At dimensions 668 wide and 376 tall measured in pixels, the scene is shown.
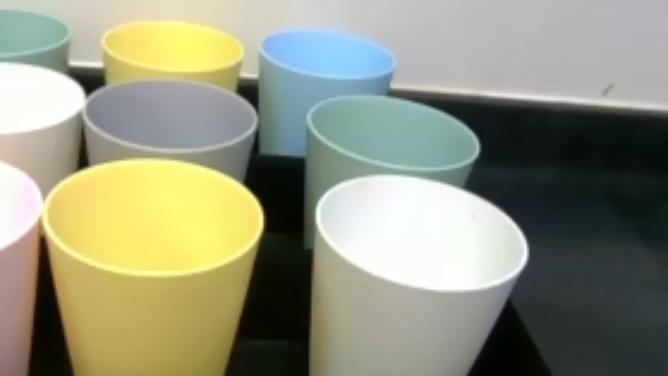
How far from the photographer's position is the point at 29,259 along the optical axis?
0.788ft

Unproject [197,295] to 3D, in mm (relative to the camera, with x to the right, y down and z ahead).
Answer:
(-43, 34, 237)

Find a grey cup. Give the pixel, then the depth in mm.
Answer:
[171, 130], 367 mm

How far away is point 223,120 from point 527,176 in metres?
0.256

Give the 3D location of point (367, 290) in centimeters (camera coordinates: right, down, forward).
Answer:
(1.0, 3.4, 25.3)

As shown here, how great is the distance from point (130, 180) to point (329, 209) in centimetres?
7.4

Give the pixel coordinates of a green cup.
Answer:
(393,152)

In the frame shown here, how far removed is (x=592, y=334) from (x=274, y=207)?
171 millimetres

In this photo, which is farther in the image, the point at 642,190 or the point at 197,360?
the point at 642,190

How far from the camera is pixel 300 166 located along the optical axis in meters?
0.402

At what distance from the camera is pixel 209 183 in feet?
0.929

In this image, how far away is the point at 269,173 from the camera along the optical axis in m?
0.408

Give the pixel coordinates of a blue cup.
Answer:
[324,68]

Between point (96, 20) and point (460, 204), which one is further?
point (96, 20)

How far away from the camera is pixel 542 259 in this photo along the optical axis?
456mm

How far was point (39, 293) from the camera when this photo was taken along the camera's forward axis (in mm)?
282

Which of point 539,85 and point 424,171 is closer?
point 424,171

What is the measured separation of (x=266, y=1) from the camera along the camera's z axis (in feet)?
1.566

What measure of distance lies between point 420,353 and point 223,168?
0.114m

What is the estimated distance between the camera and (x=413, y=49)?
508mm
